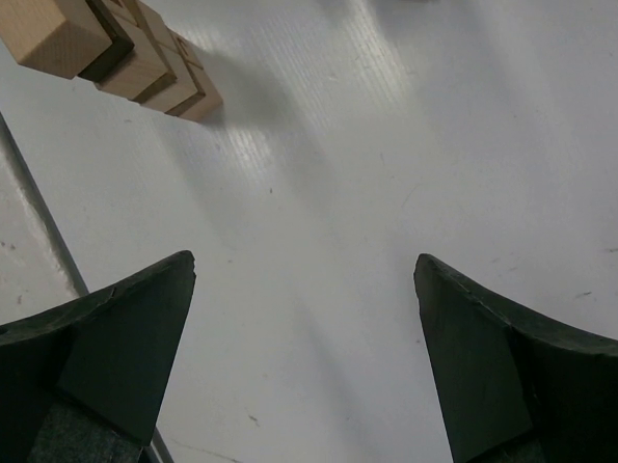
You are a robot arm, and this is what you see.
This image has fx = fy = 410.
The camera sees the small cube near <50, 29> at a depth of 6.5 inches.
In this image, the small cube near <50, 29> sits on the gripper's left.
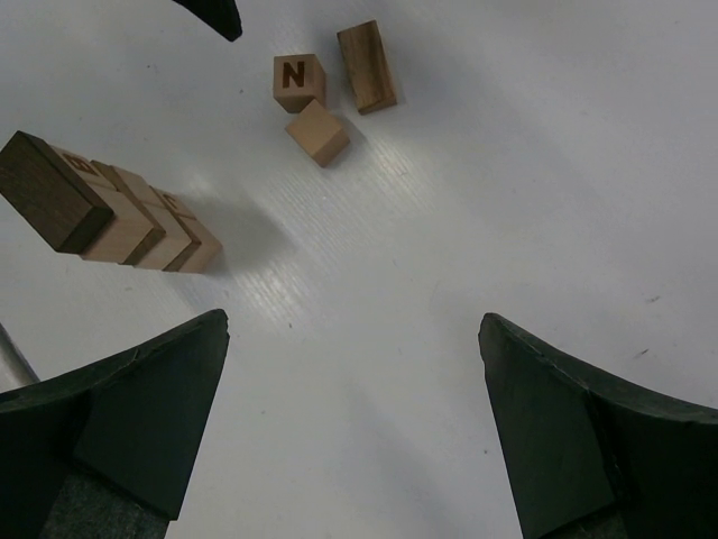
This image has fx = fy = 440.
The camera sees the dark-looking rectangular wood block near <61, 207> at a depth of 8.3 inches.
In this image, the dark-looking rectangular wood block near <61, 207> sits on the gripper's left.
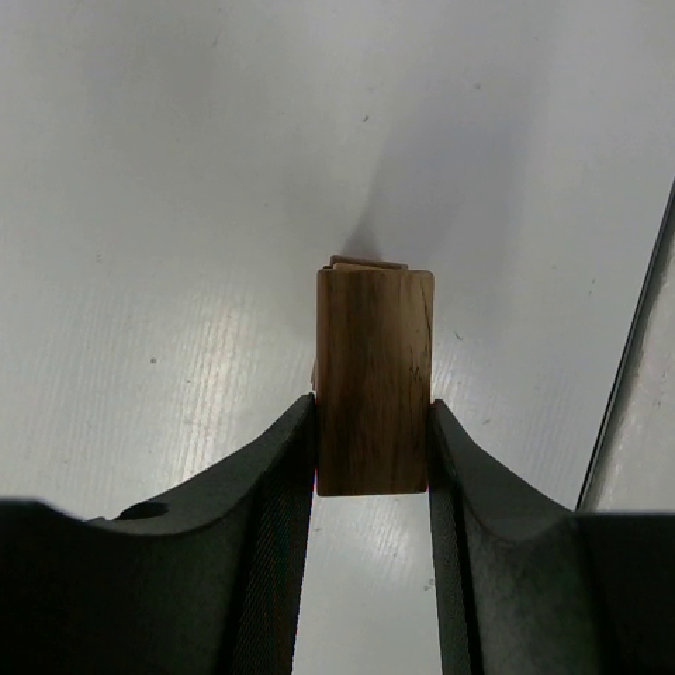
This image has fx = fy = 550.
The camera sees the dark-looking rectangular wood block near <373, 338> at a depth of 5.5 inches.
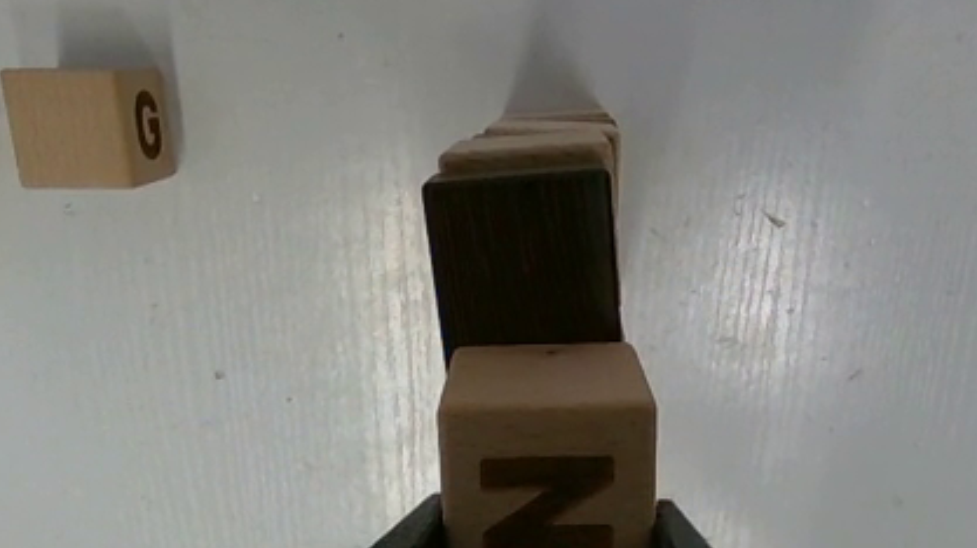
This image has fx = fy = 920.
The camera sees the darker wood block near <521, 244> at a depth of 5.7 inches.
